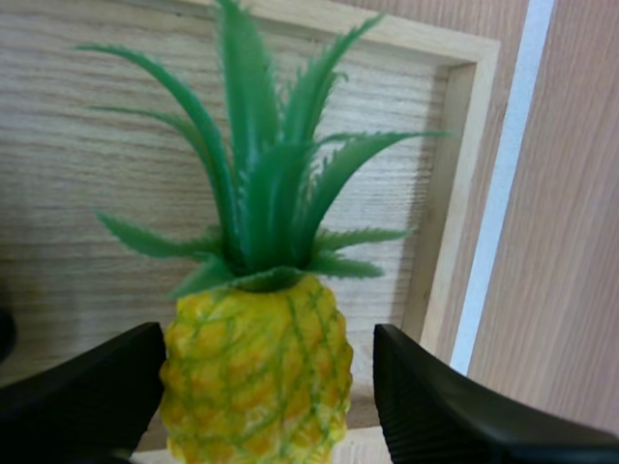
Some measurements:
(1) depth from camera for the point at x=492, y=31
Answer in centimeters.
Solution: 14.8 cm
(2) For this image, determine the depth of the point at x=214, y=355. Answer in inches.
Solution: 3.4 in
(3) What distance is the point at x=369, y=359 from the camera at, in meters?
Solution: 0.168 m
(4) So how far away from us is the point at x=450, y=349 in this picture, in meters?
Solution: 0.190 m
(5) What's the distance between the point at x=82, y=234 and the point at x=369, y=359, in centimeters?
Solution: 12.4 cm
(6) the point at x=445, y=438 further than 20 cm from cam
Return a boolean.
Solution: False
